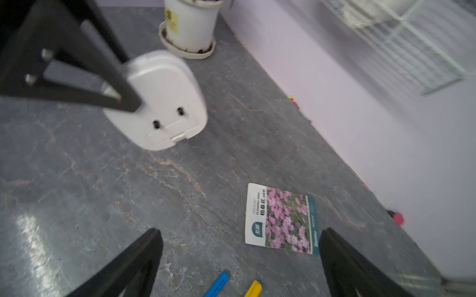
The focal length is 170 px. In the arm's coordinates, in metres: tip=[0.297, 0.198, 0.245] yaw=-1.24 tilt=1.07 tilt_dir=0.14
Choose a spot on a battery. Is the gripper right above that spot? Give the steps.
Battery: at (219, 285)
Spot straight below the gripper: (193, 251)
Error right in the image: about 0.044 m
Error up in the image: about -0.042 m
Image right, in the arm's axes = (cos(yaw), sin(yaw)) = (cos(-1.24), sin(-1.24)) = (0.325, -0.946)
Image up, in the arm's axes = (-sin(yaw), cos(yaw)) = (0.946, 0.325)
Move = error right * image right + error up * image up = 0.044 * (0.325, -0.946) + (-0.042) * (0.946, 0.325) = (-0.025, -0.055) m
Goal = tip + move = (0.297, 0.198) + (-0.025, -0.055) = (0.272, 0.143) m
Distance to move = sqrt((-0.025)^2 + (-0.055)^2) = 0.060 m
Lined up (within 0.02 m)? 0.060 >= 0.02, so no
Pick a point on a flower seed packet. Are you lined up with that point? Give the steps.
Flower seed packet: at (282, 218)
Spot straight below the gripper: (193, 251)
Error right in the image: about 0.174 m
Error up in the image: about 0.060 m
Image right, in the arm's axes = (cos(yaw), sin(yaw)) = (cos(-1.24), sin(-1.24)) = (0.325, -0.946)
Image up, in the arm's axes = (-sin(yaw), cos(yaw)) = (0.946, 0.325)
Move = error right * image right + error up * image up = 0.174 * (0.325, -0.946) + 0.060 * (0.946, 0.325) = (0.113, -0.145) m
Goal = tip + move = (0.297, 0.198) + (0.113, -0.145) = (0.410, 0.053) m
Distance to move = sqrt(0.113^2 + (-0.145)^2) = 0.184 m
Lined up (within 0.02 m)? 0.184 >= 0.02, so no
